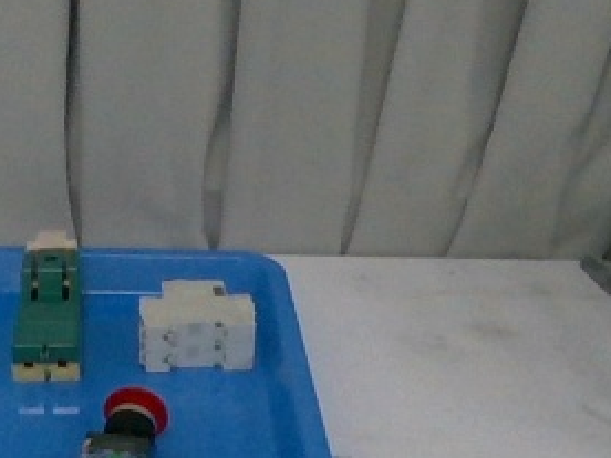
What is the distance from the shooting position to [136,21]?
0.630 m

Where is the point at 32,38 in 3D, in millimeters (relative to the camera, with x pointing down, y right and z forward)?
(-135, -193, 622)

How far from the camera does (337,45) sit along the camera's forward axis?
65.5 centimetres

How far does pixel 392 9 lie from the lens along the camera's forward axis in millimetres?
661

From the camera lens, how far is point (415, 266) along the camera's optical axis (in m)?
0.771

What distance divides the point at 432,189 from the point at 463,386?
179 mm

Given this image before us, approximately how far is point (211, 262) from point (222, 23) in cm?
17.3

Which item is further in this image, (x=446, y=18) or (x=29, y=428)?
(x=446, y=18)

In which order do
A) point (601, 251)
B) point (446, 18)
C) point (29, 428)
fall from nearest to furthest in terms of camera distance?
point (29, 428) < point (446, 18) < point (601, 251)

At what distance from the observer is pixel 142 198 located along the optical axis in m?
0.694

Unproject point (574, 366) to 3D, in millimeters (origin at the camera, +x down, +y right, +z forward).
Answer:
(99, 189, 657)

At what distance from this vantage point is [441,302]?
73.6 cm

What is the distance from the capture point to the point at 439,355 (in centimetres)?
65.4

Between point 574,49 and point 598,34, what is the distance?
0.018 m

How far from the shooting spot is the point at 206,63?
65.1 cm

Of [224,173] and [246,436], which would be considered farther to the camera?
[224,173]

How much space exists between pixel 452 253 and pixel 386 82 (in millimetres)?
160

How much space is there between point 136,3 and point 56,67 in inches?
2.89

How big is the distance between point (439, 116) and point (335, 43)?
10.3 centimetres

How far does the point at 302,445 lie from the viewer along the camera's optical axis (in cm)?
48.7

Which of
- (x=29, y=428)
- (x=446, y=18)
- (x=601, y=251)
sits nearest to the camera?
(x=29, y=428)

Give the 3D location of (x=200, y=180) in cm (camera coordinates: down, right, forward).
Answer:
(-3.7, -8.2, 69.2)

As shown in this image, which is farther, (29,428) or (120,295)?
(120,295)
